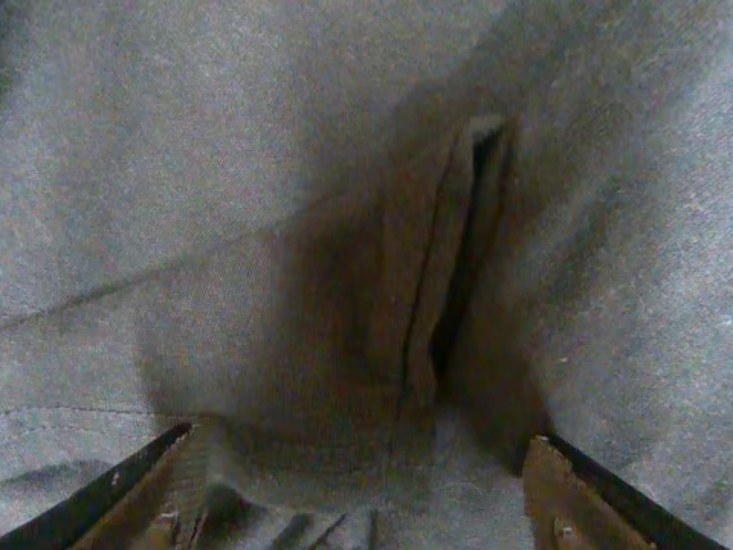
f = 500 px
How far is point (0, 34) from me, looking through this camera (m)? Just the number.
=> 0.10
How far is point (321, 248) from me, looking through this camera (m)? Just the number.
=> 0.10
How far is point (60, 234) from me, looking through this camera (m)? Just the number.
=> 0.11
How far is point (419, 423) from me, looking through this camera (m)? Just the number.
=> 0.10
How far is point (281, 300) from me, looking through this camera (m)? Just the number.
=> 0.10
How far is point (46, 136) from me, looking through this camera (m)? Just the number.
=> 0.11
